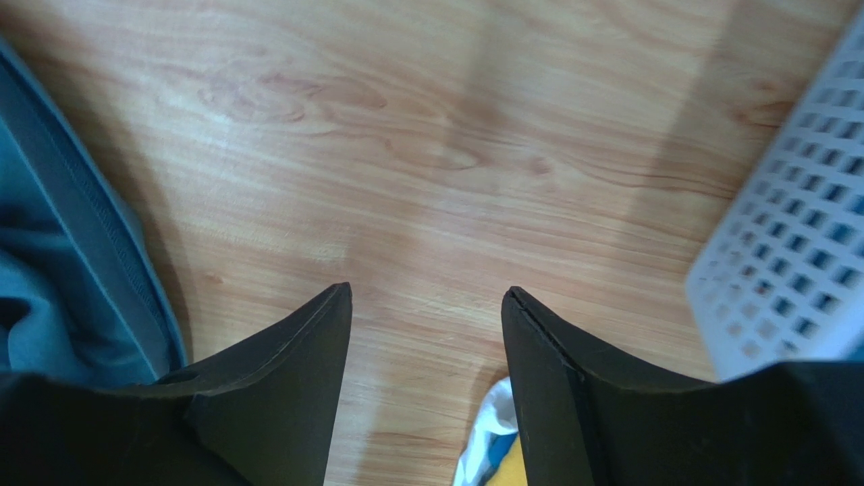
distance from fingertips to the cloth seen at 496,416 ... 14.3 centimeters
